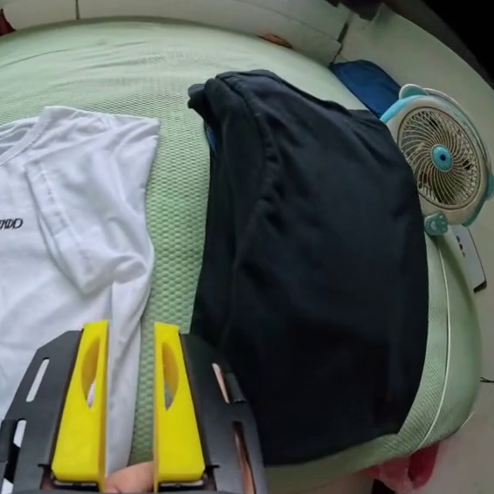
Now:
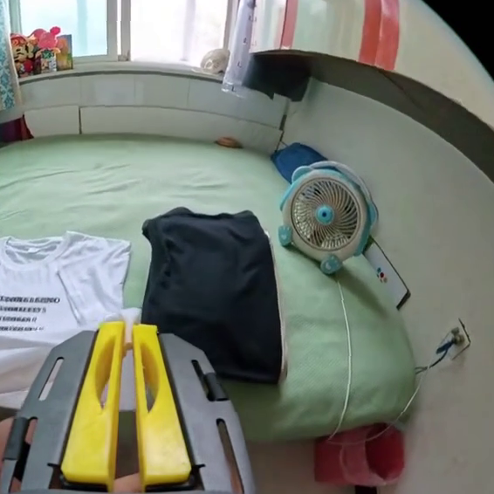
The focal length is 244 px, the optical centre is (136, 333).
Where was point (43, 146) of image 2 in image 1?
[27, 36]
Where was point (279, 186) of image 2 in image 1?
[355, 99]
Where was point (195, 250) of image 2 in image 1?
[321, 150]
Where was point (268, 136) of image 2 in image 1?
[325, 45]
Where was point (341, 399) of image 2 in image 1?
[429, 423]
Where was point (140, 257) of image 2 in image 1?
[180, 153]
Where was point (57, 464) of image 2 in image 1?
on the gripper
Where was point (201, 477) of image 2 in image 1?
on the gripper
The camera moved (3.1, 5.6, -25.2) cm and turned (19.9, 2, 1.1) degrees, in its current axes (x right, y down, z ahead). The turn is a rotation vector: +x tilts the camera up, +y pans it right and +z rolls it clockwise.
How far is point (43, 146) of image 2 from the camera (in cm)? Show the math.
Match in image 1: (27, 36)
Lens distortion: too large to triangulate
Estimated depth ≈ 108.7 cm
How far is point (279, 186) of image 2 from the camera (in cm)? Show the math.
Match in image 1: (355, 99)
Lens distortion: too large to triangulate
Estimated depth ≈ 88.2 cm
